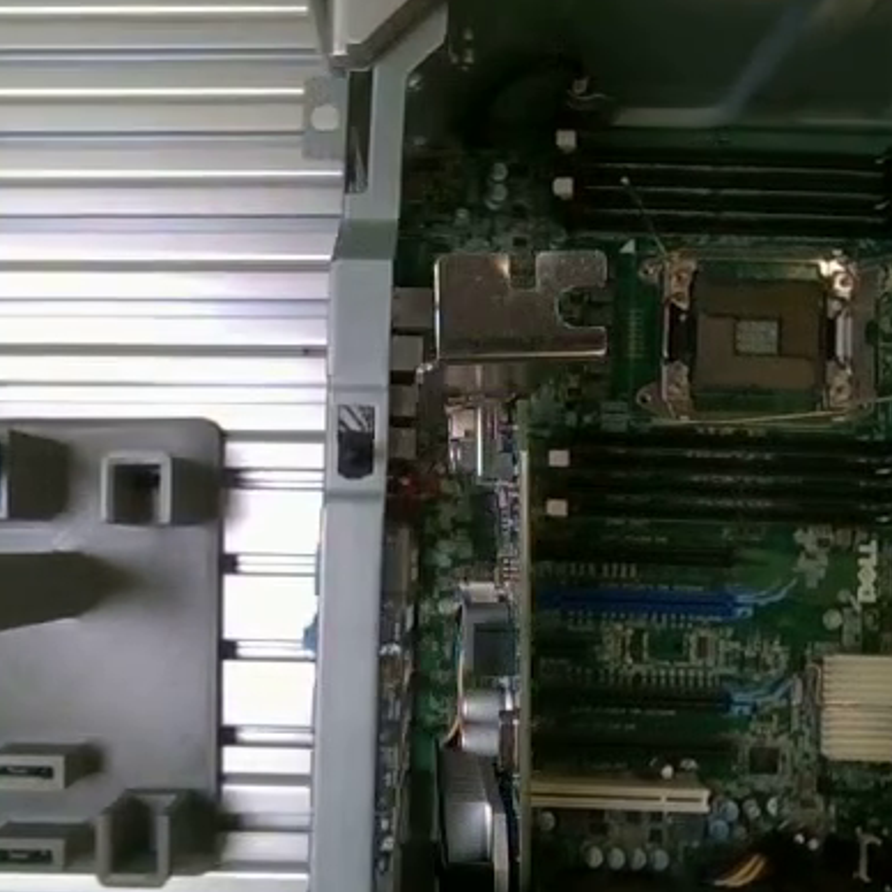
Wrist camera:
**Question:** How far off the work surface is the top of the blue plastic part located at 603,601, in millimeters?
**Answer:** 26

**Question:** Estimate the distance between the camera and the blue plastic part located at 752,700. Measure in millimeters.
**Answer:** 385

